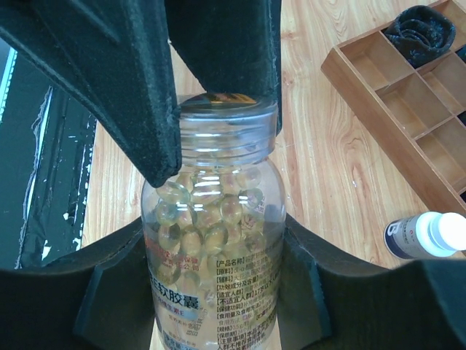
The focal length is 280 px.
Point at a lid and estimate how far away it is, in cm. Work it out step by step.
Location: (448, 226)
Opposite edges: (448, 213), (448, 249)
Size in the image = 249 - 213 = 36 px
Real size ~ 3.7 cm
Distance from the camera = focal length * real size / size in the image = 280 * 3.7 / 36 = 28.8 cm
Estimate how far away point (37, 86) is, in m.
0.38
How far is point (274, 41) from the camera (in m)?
0.10
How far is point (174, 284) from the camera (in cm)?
9.0
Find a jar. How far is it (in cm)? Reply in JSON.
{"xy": [214, 220], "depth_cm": 8.4}
